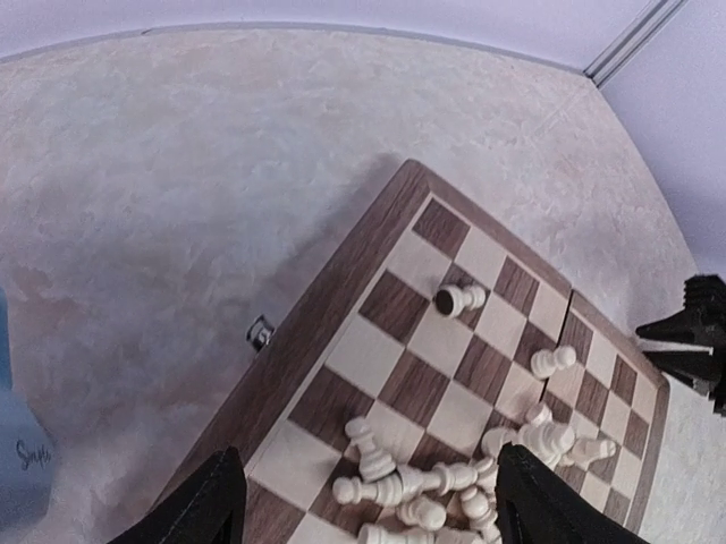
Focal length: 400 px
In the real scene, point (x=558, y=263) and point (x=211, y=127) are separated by 27.7 centimeters, point to point.
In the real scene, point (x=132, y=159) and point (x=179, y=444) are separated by 16.7 centimeters, point to point.
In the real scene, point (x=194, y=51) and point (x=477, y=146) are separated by 24.2 centimeters, point to point.
